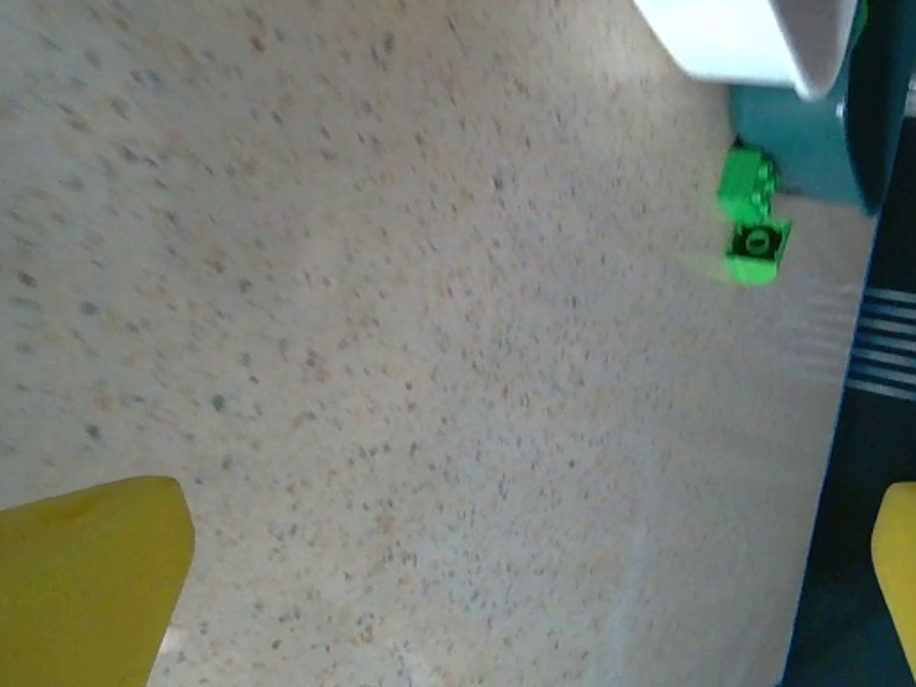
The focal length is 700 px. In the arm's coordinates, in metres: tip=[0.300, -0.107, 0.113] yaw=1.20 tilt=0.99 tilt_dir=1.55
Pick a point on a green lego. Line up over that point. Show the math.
Green lego: at (748, 181)
Going straight down, the gripper lands at: (151, 367)
Error right in the picture ≈ 0.321 m
Error up in the picture ≈ 0.024 m
Picture right, in the arm's axes = (cos(yaw), sin(yaw)) = (cos(1.20), sin(1.20)) = (0.362, 0.932)
Picture up, in the arm's axes = (-sin(yaw), cos(yaw)) = (-0.932, 0.362)
Move = error right × picture right + error up × picture up = 0.321 × (0.362, 0.932) + 0.024 × (-0.932, 0.362) = (0.094, 0.308) m
Goal = tip + move = (0.300, -0.107) + (0.094, 0.308) = (0.394, 0.201) m
Length of the move = √(0.094² + 0.308²) = 0.322 m
Already lined up (within 0.02 m)? 0.322 ≥ 0.02, so no
